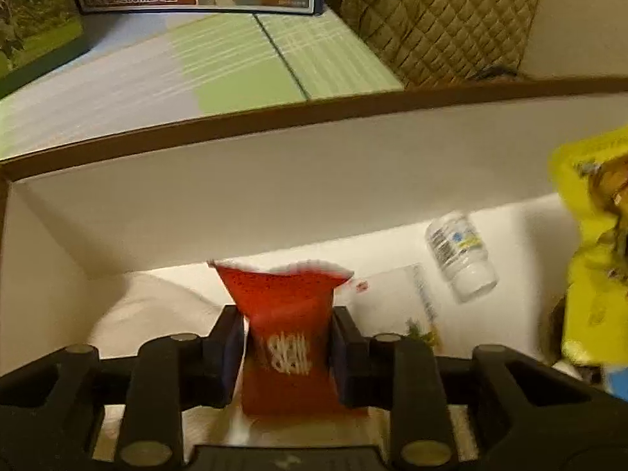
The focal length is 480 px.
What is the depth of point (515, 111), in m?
0.21
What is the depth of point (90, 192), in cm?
19.5
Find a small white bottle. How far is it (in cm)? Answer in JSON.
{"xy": [458, 251], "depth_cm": 25.1}
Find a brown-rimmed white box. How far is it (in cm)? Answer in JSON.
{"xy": [198, 203], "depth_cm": 21.9}
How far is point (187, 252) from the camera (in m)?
0.26
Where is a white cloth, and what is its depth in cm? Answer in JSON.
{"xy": [146, 312], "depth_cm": 21.9}
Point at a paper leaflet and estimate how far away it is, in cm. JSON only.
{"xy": [403, 299], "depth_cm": 22.9}
